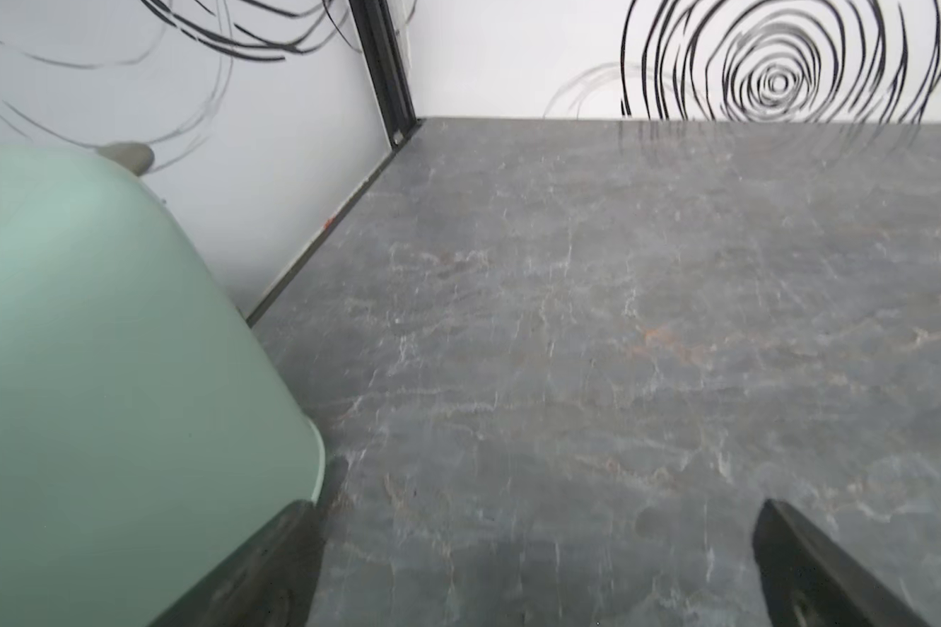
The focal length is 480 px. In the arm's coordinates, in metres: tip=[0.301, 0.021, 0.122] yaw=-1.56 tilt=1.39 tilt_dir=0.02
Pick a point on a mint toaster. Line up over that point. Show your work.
Mint toaster: at (50, 370)
Where the gripper would land: below the picture
Error right in the picture ~ -0.117 m
Error up in the picture ~ 0.029 m
Picture right, in the arm's axes = (cos(yaw), sin(yaw)) = (cos(-1.56), sin(-1.56)) = (0.011, -1.000)
Picture up, in the arm's axes = (-sin(yaw), cos(yaw)) = (1.000, 0.011)
Move = error right * picture right + error up * picture up = -0.117 * (0.011, -1.000) + 0.029 * (1.000, 0.011) = (0.028, 0.117) m
Goal = tip + move = (0.301, 0.021) + (0.028, 0.117) = (0.329, 0.138) m
Length of the move = sqrt(0.028**2 + 0.117**2) = 0.120 m
Lined up already (within 0.02 m)? 0.120 >= 0.02, so no
